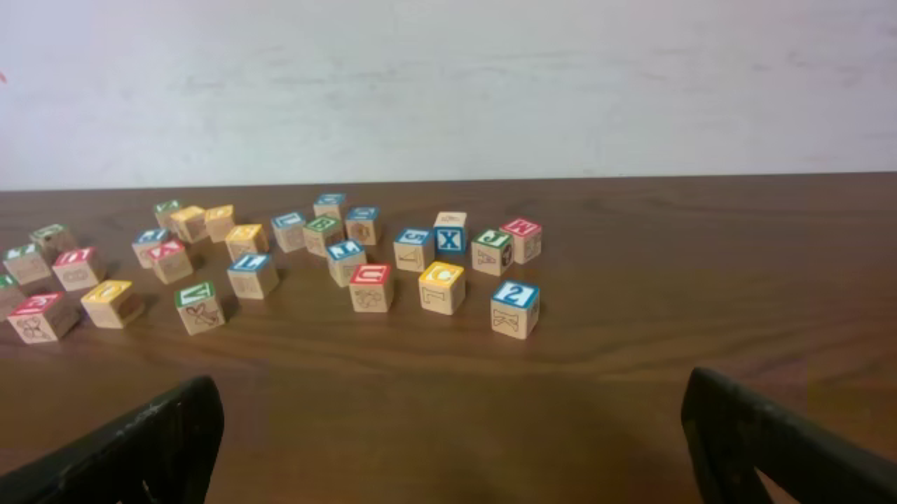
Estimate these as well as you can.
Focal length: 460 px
Prompt: From where this photo was taken, how far away is the green block seen at 198,293? Round it.
Response: 15 inches

